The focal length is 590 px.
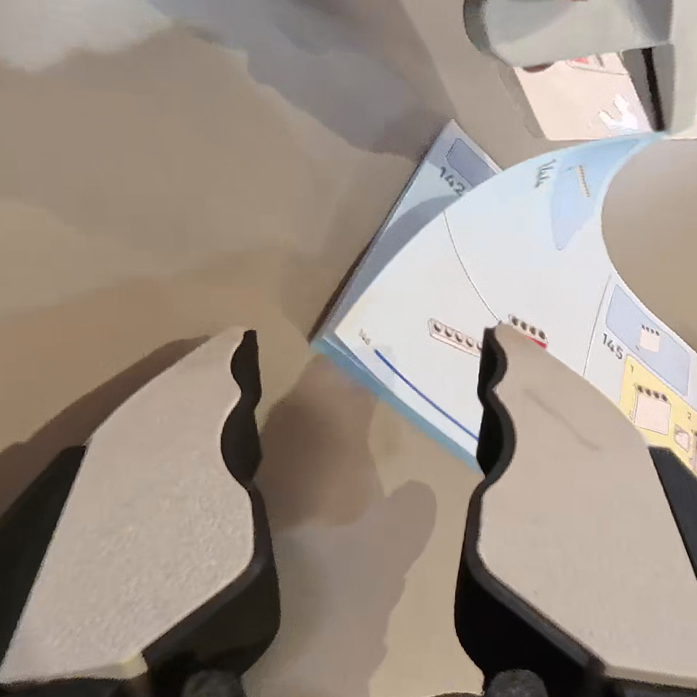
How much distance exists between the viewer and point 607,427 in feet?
0.307

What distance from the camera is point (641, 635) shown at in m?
0.062

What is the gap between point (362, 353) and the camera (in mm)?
174

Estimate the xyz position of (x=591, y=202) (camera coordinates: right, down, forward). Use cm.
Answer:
(9.6, -5.7, 22.9)

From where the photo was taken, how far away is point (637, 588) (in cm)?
6.7

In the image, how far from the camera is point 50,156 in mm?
156

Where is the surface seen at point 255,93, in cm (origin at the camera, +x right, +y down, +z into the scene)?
(-3.0, -8.4, 19.9)

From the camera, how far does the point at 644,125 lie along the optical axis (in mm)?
347

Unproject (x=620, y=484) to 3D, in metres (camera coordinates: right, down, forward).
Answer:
(0.040, 0.020, 0.082)

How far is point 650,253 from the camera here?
0.297 meters

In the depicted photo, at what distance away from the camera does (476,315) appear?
0.682 feet

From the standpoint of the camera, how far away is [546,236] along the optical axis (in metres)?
0.248
